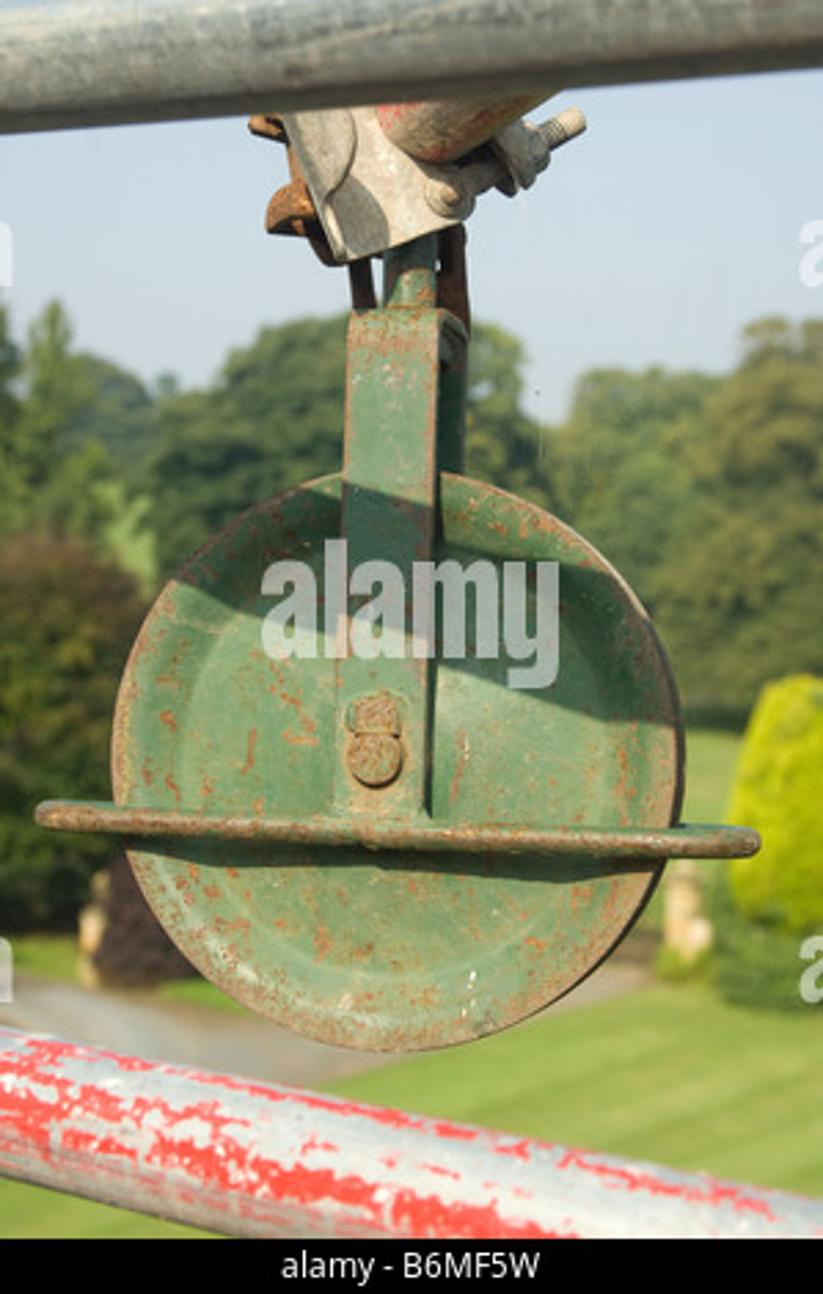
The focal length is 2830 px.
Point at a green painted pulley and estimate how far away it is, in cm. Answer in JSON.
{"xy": [397, 730], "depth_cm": 124.1}
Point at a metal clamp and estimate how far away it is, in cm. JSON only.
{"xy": [400, 174], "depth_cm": 123.2}
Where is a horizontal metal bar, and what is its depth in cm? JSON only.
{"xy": [411, 835], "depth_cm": 119.8}
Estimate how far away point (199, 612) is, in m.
1.266
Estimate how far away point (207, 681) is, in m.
1.273
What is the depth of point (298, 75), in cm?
85.0
